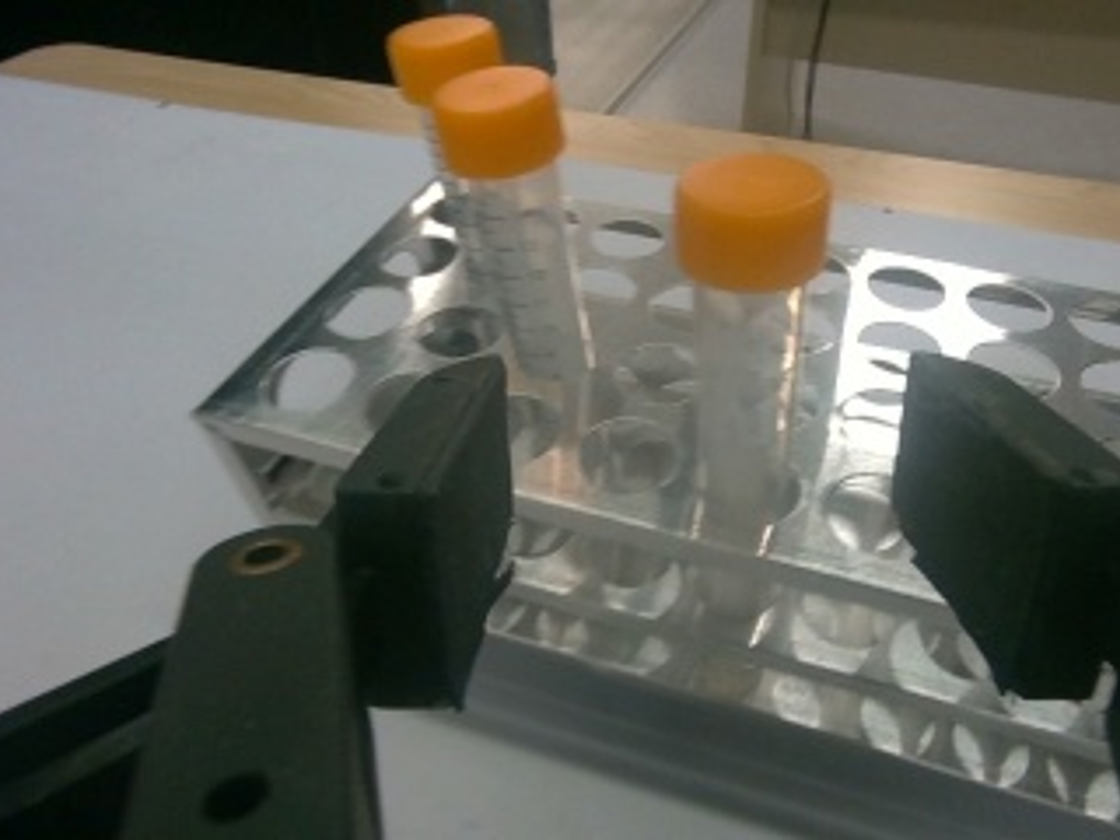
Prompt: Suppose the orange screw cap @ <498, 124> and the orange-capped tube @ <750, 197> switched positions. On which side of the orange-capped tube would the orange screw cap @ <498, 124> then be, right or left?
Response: Right

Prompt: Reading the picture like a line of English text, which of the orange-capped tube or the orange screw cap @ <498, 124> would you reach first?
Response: The orange screw cap

